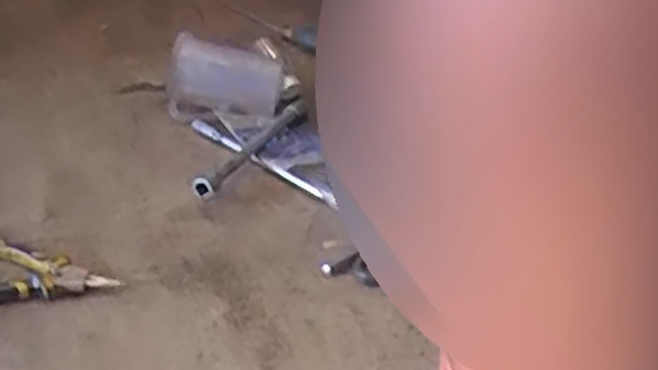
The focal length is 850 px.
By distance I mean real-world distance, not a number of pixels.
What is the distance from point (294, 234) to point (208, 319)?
0.533 feet

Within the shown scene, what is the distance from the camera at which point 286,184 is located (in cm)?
96.3

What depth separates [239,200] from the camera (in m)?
0.92

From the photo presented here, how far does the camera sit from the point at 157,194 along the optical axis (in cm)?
92.7

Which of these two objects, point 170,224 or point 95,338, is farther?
point 170,224

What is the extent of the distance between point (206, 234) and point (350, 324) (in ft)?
0.66

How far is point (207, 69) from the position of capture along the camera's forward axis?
1073mm

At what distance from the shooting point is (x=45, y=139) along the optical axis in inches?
40.03

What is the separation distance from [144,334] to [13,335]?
110 mm

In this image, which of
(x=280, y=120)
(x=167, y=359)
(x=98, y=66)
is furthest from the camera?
(x=98, y=66)

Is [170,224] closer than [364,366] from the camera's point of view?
No

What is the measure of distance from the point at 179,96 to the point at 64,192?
21.8cm

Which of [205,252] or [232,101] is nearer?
[205,252]

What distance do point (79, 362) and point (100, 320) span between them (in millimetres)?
51

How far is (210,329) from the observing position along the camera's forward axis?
0.72 m

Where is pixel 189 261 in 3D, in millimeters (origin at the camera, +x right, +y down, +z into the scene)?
(-135, 74, 809)

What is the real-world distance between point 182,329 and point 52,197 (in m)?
0.29

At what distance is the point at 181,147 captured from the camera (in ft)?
3.41

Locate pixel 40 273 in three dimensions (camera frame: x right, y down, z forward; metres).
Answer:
(-0.263, 0.081, 0.754)

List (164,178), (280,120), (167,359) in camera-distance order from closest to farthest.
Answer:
(167,359) → (164,178) → (280,120)

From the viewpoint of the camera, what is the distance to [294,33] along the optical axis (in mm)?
1315

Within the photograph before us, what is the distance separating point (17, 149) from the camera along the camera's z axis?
3.210 feet

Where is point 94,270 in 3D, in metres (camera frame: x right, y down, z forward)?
(-0.215, 0.078, 0.760)
